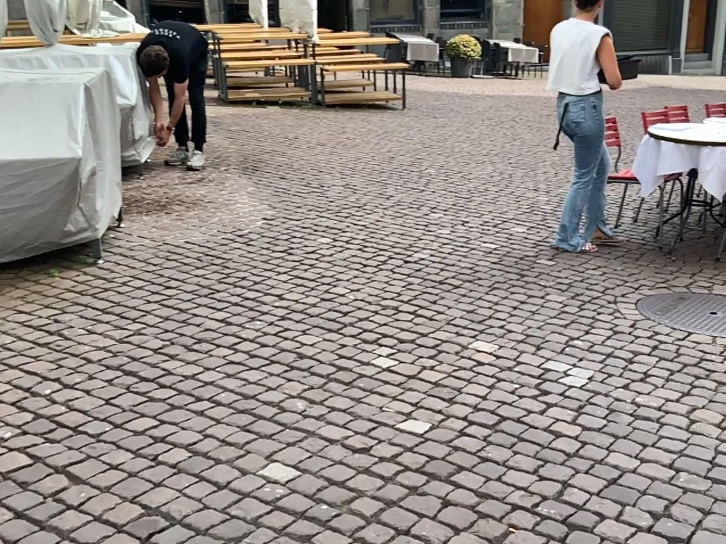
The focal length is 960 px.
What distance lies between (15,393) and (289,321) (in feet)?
4.22

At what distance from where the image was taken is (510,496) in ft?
9.31

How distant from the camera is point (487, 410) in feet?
11.4

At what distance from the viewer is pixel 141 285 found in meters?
4.85

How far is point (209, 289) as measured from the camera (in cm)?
481

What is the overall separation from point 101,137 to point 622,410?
302cm

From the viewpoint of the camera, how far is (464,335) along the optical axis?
4315mm

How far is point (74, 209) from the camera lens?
16.2ft

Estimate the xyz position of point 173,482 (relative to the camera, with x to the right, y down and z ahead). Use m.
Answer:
(-0.56, 0.63, 2.85)

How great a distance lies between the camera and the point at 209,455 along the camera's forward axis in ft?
9.95

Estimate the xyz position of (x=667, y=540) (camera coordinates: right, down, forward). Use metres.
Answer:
(0.85, 0.75, 2.60)

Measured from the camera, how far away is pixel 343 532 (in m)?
2.60

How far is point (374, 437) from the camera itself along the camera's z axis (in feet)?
10.5

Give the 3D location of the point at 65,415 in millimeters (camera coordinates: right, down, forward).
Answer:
(-1019, 494, 3316)
